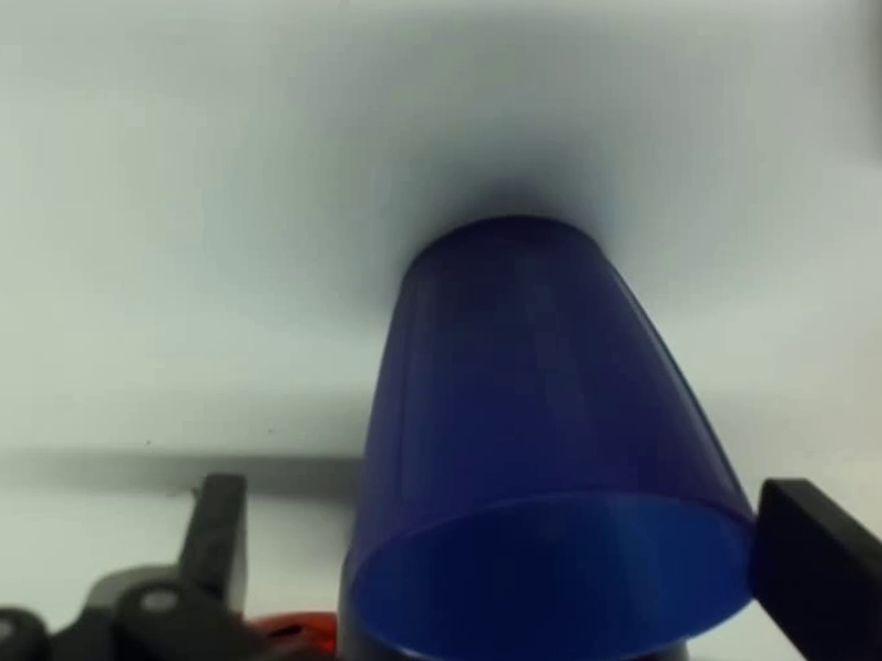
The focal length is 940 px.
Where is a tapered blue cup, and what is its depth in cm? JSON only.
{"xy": [533, 429], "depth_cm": 15.9}
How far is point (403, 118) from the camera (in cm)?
19.0
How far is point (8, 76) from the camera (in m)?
0.183
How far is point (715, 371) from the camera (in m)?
0.254
